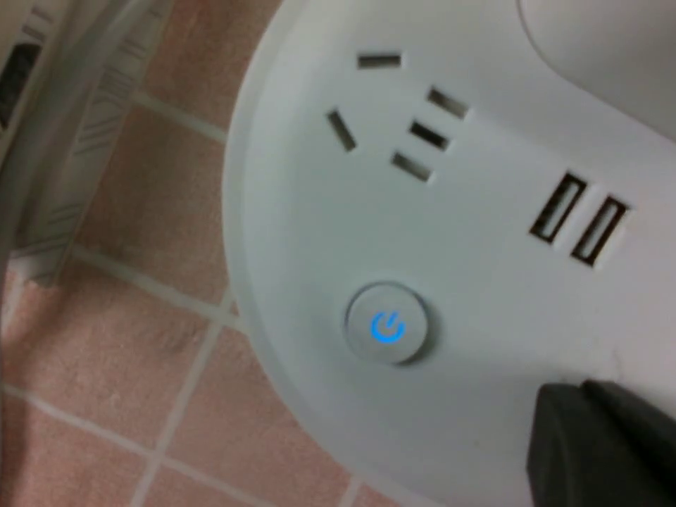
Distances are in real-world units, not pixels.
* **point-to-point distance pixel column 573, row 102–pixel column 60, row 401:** 13.4 centimeters
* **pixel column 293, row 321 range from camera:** 12.1 centimeters
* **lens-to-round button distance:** 11.8 centimeters
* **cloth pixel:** Not in view
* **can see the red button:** No
